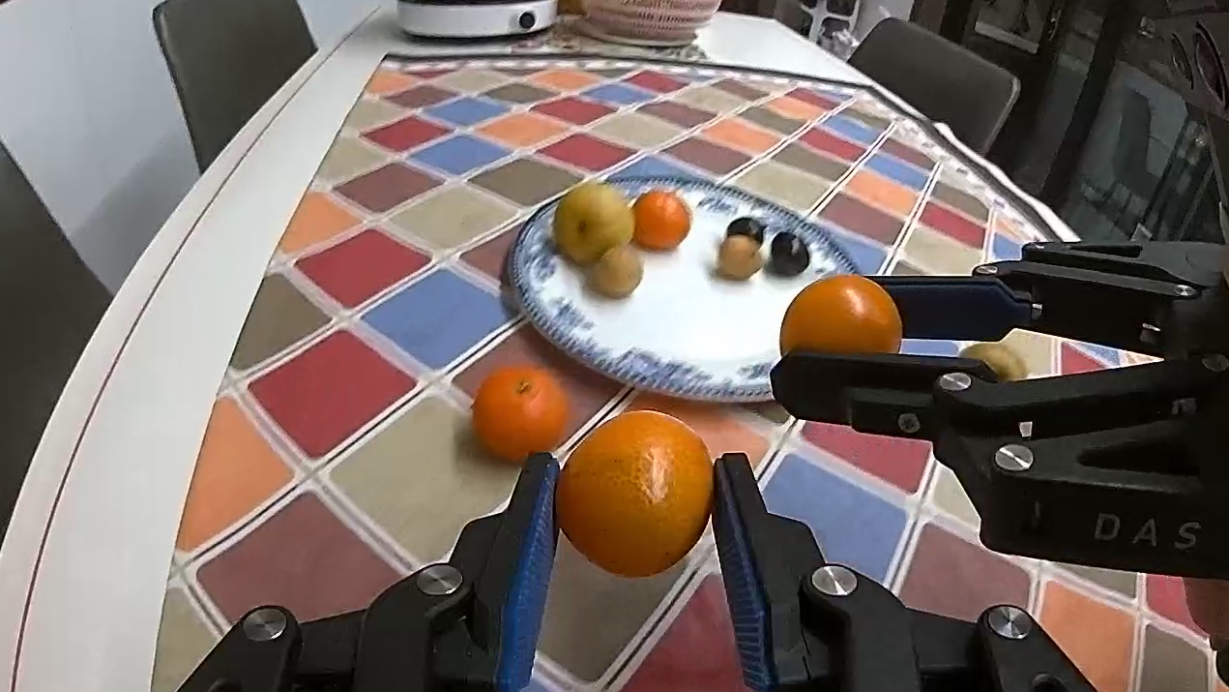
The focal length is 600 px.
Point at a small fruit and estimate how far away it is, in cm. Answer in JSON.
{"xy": [633, 489], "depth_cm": 10.3}
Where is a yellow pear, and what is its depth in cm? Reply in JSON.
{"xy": [591, 223], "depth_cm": 33.7}
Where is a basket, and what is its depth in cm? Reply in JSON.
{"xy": [623, 8], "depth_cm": 76.0}
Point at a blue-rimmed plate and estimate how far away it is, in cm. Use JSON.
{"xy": [692, 336], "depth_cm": 32.1}
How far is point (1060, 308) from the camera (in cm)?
13.3
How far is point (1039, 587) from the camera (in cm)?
21.3
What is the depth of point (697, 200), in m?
0.43
